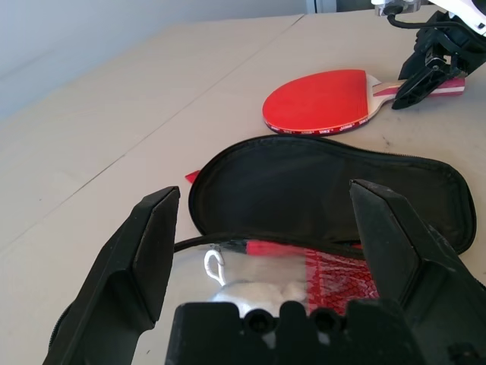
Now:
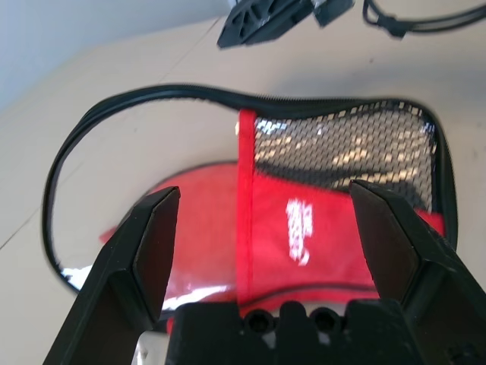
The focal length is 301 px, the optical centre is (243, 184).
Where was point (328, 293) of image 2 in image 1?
hidden
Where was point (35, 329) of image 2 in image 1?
hidden
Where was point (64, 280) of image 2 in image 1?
hidden
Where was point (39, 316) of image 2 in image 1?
hidden
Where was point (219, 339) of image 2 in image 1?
on the gripper
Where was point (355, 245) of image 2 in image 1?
hidden
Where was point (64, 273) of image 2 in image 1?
hidden
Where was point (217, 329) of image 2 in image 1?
on the gripper
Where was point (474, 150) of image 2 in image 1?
out of view
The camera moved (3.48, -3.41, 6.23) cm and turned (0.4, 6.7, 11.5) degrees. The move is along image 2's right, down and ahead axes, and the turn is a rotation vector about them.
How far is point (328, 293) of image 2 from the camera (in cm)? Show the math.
In image 1: hidden, so can't triangulate
Depth ≈ 18.9 cm
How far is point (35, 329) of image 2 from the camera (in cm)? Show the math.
In image 1: hidden, so can't triangulate
Depth ≈ 23.9 cm
